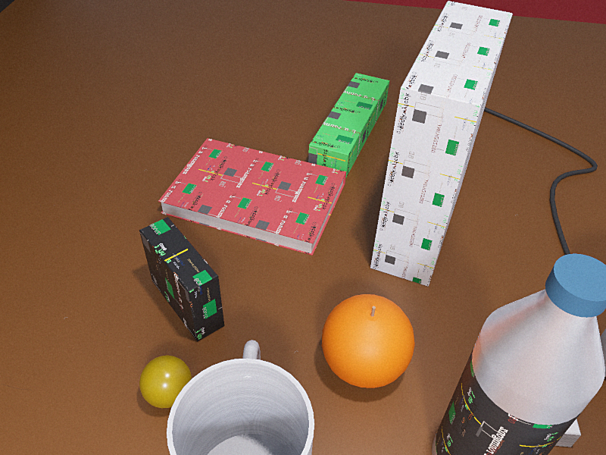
deeper of the mug @ <242, 411> and the spot at <259, 175>: spot at <259, 175>
sensor-to-spot at <139, 341> distance (millimetres): 499
the box @ <435, 137> depth from viewpoint (millimetres): 436
Distance (the spot at <516, 430>, the box @ <435, 137>) (millimetres): 215
farther of the spot at <283, 54> and the spot at <597, 240>: spot at <283, 54>
distance from camera to the spot at <516, 430> (millimetres): 328
measured depth of the spot at <157, 378> (millimetres): 432
